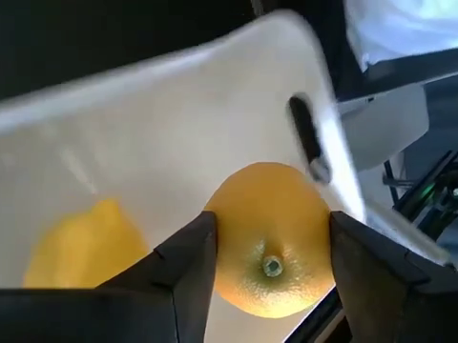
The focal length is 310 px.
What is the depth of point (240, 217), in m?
0.098
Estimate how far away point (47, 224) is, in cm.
15.2
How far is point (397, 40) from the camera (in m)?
0.485
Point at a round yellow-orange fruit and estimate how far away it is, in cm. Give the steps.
Position in the image: (268, 252)
Edge pixels: (260, 163), (281, 317)
Size in pixels = √((281 - 260)² + (317 - 163)²) = 155 px
Real size ≈ 5.2 cm
Depth = focal length · real size / size in pixels = 310 · 5.2 / 155 = 10.4 cm
